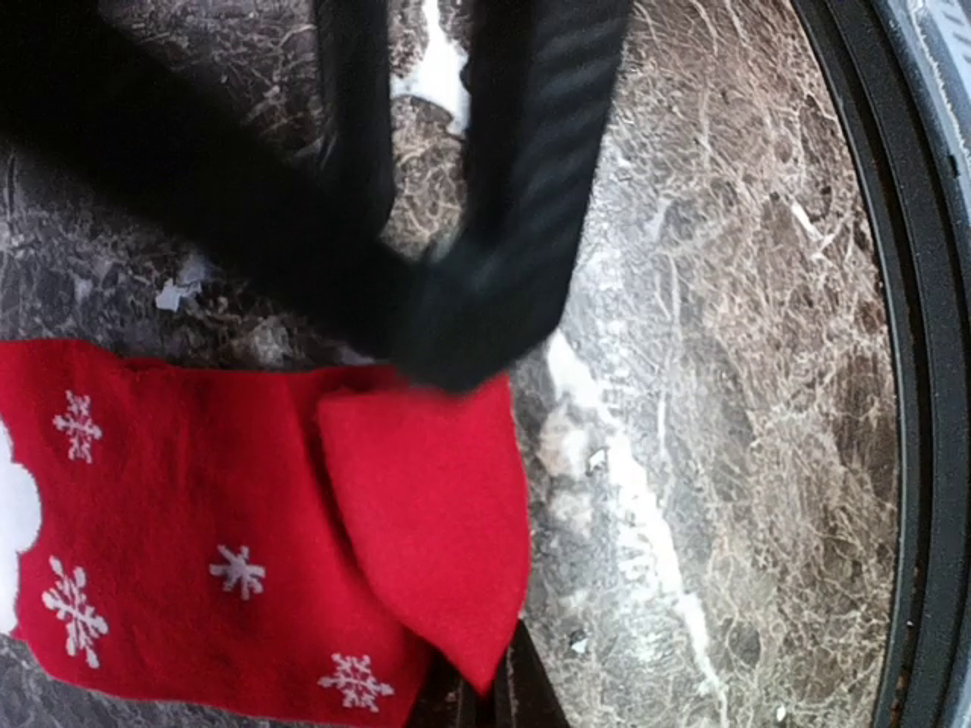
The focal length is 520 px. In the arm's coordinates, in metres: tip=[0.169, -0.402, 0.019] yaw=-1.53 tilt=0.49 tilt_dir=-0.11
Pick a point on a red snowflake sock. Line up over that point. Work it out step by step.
Red snowflake sock: at (254, 545)
Where the gripper would land: (484, 642)
Offset right in the picture ≈ -0.044 m
Offset up in the picture ≈ 0.021 m
Picture right, in the arm's axes = (cos(yaw), sin(yaw)) = (cos(-1.53), sin(-1.53)) = (0.041, -0.999)
Picture up, in the arm's axes = (-sin(yaw), cos(yaw)) = (0.999, 0.041)
Move = offset right × picture right + offset up × picture up = -0.044 × (0.041, -0.999) + 0.021 × (0.999, 0.041) = (0.019, 0.045) m
Goal = tip + move = (0.169, -0.402) + (0.019, 0.045) = (0.188, -0.357) m
Length of the move = √(0.019² + 0.045²) = 0.049 m
Lined up before moving (within 0.02 m)? 0.049 ≥ 0.02, so no
